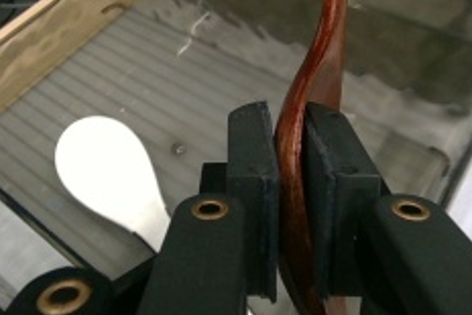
If I'm looking into the lens and want the wooden spoon at 324,59 moved next to the white spoon at 106,171, do I move it to my left or right? Answer in JSON. -> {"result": "right"}
Suppose a calibration error shifted a marker from the white spoon at 106,171 to the wooden spoon at 324,59. In which direction is the shift, left or right? Answer in JSON. -> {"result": "right"}
